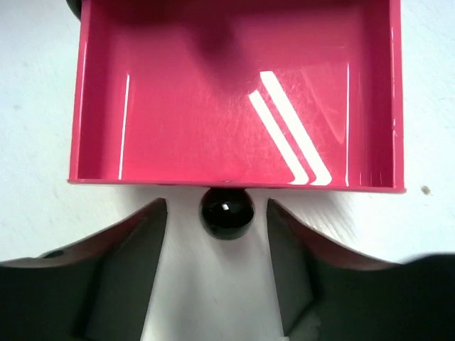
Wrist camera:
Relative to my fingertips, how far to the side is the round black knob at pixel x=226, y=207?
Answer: Right by 0.2 inches
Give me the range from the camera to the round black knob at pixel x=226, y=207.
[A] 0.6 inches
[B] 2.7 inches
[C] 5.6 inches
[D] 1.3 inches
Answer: [C]
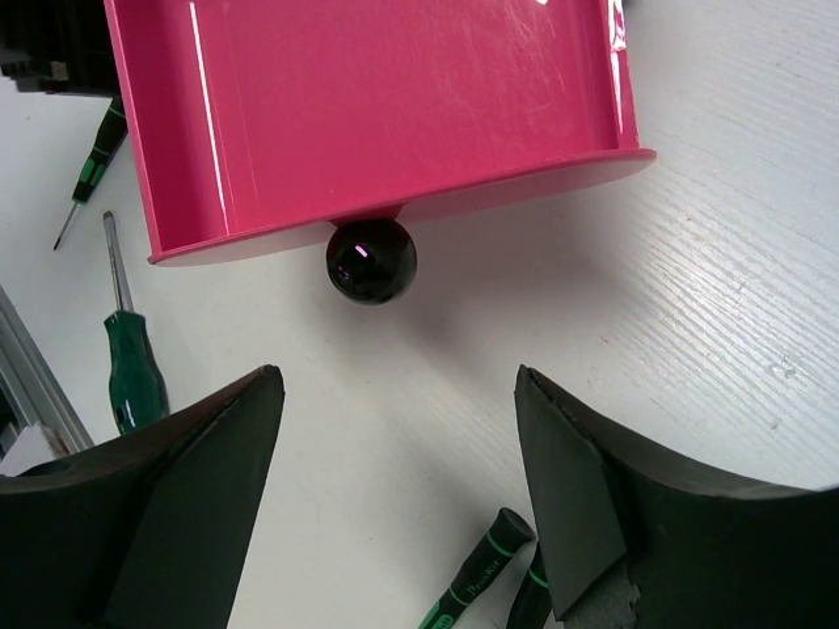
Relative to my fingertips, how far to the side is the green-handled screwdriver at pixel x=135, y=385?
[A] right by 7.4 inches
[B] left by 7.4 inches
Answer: [B]
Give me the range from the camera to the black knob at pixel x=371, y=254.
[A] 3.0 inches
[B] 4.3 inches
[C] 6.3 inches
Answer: [C]
